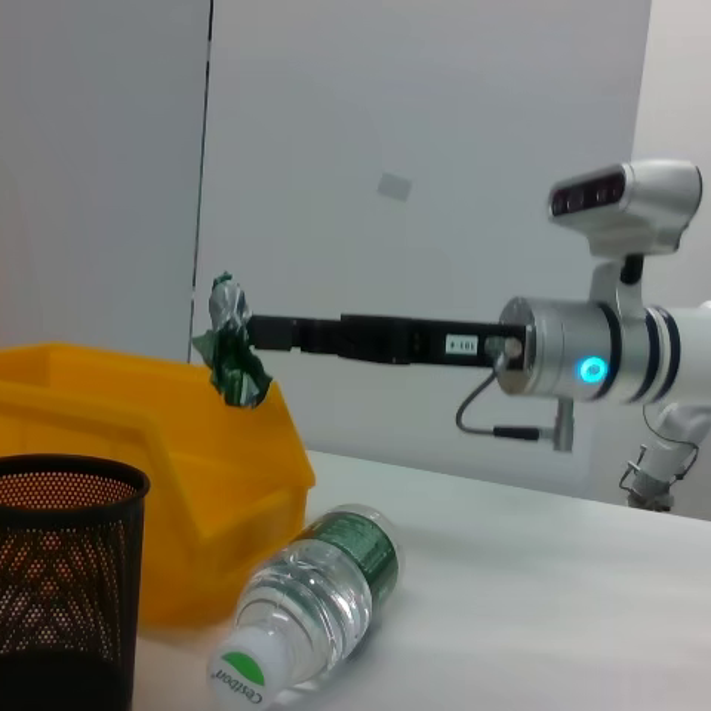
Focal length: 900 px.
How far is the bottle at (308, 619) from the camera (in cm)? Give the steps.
Physical size ~ 5.8 cm
Endpoints: (262, 567), (344, 660)
Size in the image = sqrt((344 - 262)**2 + (660 - 567)**2) = 124 px
Depth = focal length * physical size / size in the image = 900 * 5.8 / 124 = 42.1 cm
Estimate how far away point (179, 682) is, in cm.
43.3
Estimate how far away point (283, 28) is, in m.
0.853
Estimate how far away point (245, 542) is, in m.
0.501
